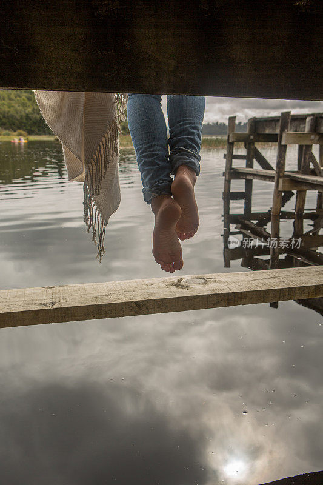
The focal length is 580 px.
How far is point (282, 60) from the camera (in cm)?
125.2
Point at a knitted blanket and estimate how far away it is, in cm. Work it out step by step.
Position in the image: (88, 148)
Edge pixels: (76, 92), (100, 260)
Size in pixels = √((100 - 76)² + (260 - 92)²) = 170 px
Real size ≈ 56.1 cm
Depth = focal length × real size / size in pixels = 580 × 56.1 / 170 = 191.4 cm
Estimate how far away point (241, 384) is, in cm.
240.9
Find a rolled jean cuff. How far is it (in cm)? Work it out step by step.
Position in the image: (185, 160)
Edge pixels: (169, 159), (199, 161)
Size in pixels = √((199 - 169)² + (161 - 159)²) = 30 px
Real size ≈ 9.8 cm
Depth = focal length × real size / size in pixels = 580 × 9.8 / 30 = 189.5 cm
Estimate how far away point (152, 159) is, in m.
1.871
